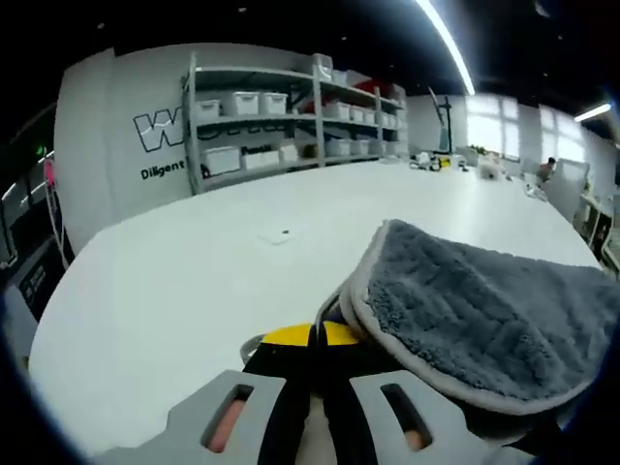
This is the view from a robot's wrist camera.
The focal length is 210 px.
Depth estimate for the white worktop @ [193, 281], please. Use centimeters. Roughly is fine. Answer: 20 cm.
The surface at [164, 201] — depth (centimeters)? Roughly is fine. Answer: 187 cm.
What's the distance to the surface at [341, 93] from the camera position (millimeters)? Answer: 2738 mm.
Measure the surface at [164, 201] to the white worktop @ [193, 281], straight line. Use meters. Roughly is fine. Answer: 2.32 m.
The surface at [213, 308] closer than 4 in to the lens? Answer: Nope.
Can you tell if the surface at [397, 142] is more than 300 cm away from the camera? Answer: Yep.
